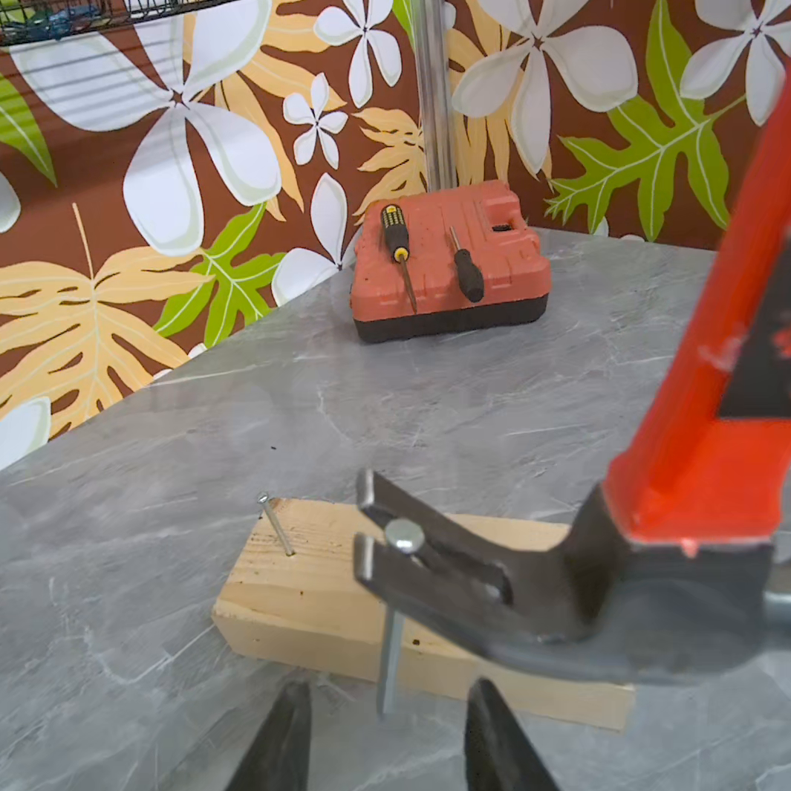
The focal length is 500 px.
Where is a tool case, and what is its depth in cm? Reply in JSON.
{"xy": [479, 209], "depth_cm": 57.8}
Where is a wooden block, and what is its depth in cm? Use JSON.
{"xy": [295, 614], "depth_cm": 25.3}
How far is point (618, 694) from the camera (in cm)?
21.3
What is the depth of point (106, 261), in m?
0.493
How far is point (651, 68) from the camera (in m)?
0.549
